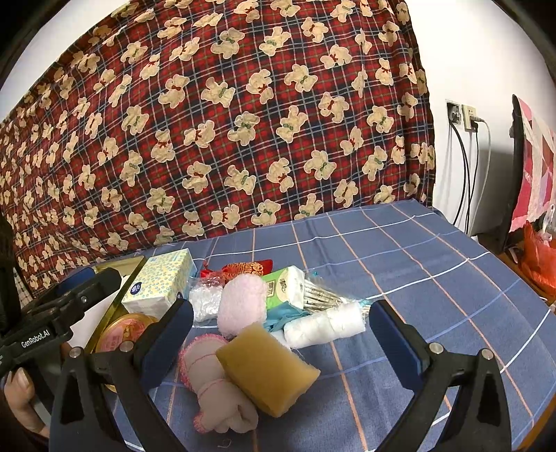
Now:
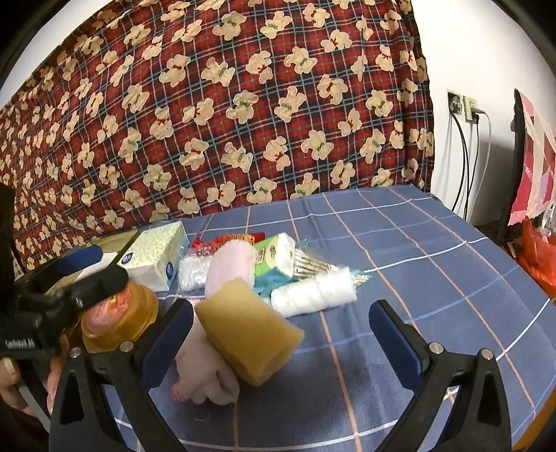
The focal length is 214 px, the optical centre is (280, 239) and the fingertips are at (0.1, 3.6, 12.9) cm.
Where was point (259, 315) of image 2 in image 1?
[279, 358]
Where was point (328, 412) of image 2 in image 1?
[340, 434]
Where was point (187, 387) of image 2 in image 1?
[210, 420]
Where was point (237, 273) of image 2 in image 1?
[249, 308]
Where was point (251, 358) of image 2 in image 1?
[270, 394]
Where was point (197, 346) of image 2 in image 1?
[218, 383]
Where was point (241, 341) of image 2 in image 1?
[260, 379]
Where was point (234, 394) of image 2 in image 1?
[253, 423]
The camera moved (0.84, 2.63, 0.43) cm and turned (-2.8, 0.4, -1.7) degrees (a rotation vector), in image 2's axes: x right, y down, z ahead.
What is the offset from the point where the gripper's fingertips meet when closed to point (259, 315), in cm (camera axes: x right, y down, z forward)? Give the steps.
Same point in image 1: (279, 358)
Lens distortion: too large to triangulate
Depth ~ 12.6 cm
Right of the camera ~ -1.3 cm
Down from the camera ~ 4.7 cm
Offset = (right, down, depth) - fingertips = (-1.3, 4.7, 12.6) - (0.1, 3.6, 12.9) = (-1.4, 1.1, -0.3) cm
Would closing now pinch that exact spot? yes
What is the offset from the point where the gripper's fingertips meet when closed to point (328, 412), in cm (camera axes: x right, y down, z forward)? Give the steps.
Same point in image 1: (340, 434)
Lens distortion: too large to triangulate
Depth ~ 12.2 cm
Right of the camera ~ 3.7 cm
Down from the camera ~ 13.3 cm
Offset = (right, down, depth) - fingertips = (3.7, 13.3, 12.2) - (0.1, 3.6, 12.9) = (3.6, 9.7, -0.7) cm
Would closing now pinch that exact spot? no
